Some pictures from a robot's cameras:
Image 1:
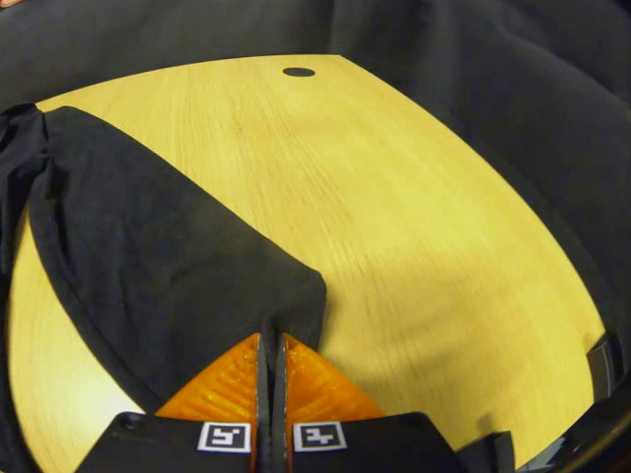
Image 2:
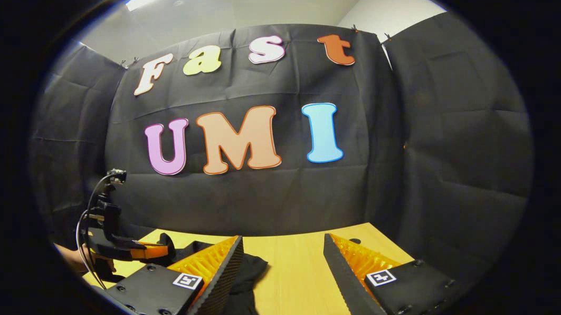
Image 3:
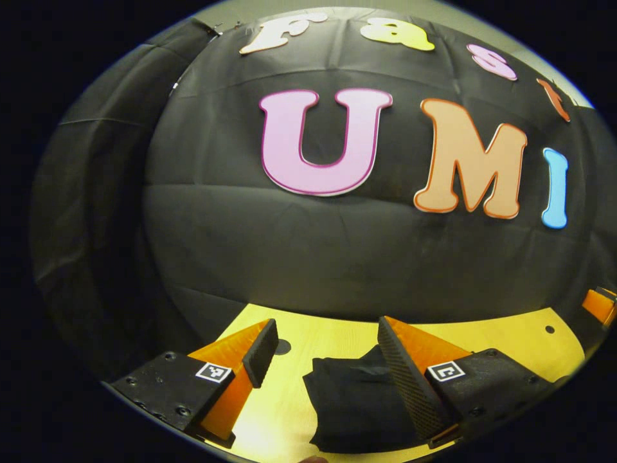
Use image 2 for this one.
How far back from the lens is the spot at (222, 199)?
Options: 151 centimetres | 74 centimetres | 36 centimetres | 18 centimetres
74 centimetres
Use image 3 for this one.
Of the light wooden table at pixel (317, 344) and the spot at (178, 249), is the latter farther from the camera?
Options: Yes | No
Yes
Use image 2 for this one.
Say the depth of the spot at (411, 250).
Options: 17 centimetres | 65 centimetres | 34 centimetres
65 centimetres
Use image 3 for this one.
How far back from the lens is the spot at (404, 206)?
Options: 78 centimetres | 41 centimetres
41 centimetres
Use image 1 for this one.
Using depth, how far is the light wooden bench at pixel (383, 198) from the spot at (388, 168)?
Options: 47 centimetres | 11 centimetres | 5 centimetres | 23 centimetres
5 centimetres
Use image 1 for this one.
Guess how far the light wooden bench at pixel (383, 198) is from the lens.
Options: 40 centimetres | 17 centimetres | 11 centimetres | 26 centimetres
26 centimetres
